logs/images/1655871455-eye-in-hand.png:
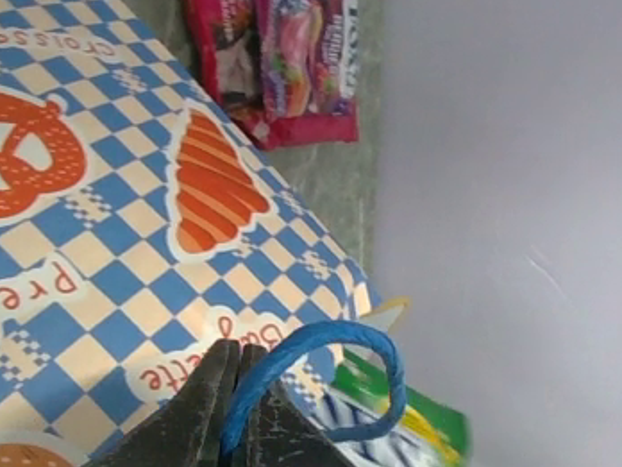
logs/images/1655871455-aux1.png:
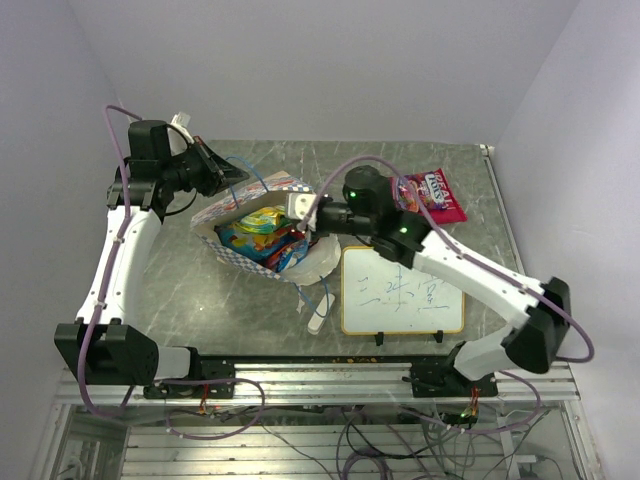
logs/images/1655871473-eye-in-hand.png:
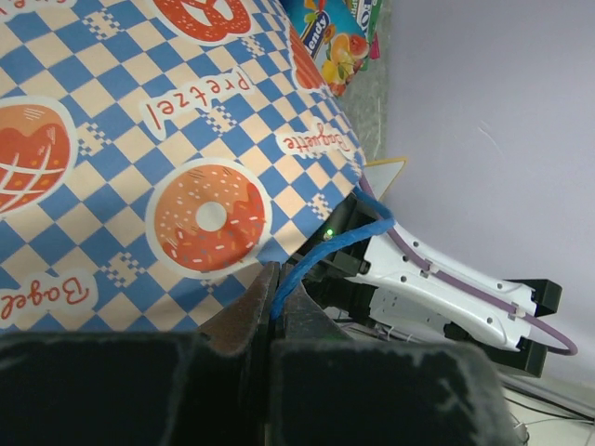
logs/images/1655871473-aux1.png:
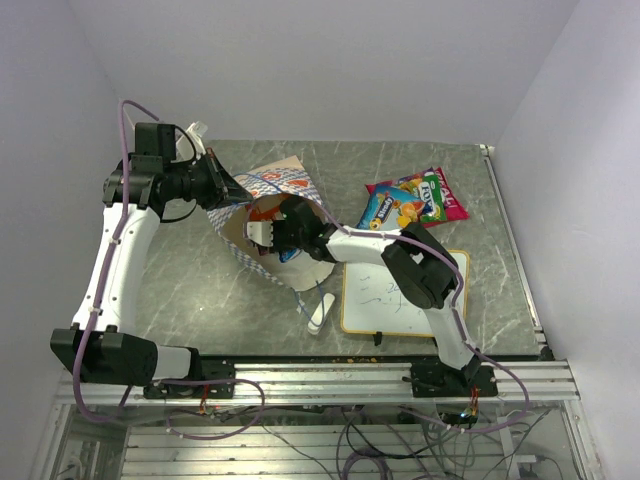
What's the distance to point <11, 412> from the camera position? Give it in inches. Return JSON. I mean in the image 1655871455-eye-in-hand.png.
{"result_in": 6.5}

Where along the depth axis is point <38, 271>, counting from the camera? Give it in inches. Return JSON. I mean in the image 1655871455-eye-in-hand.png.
{"result_in": 7.3}

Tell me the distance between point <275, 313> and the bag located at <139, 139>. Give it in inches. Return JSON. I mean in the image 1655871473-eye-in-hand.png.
{"result_in": 4.4}

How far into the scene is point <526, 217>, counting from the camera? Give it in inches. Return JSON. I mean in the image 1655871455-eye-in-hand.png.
{"result_in": 33.9}

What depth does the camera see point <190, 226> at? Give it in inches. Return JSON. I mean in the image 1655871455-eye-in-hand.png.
{"result_in": 8.8}

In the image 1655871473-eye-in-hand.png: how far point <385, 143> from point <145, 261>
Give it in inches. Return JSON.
{"result_in": 30.2}

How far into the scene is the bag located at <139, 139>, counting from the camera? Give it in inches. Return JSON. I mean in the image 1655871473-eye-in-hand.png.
{"result_in": 6.4}

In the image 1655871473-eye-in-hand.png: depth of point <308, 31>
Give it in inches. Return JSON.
{"result_in": 18.4}

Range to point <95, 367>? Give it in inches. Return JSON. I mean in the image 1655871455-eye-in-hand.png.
{"result_in": 7.1}

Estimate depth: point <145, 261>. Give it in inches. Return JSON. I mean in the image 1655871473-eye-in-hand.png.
{"result_in": 6.1}

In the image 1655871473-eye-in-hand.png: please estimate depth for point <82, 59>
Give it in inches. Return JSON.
{"result_in": 6.1}

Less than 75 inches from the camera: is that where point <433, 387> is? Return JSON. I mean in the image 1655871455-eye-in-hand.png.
{"result": true}

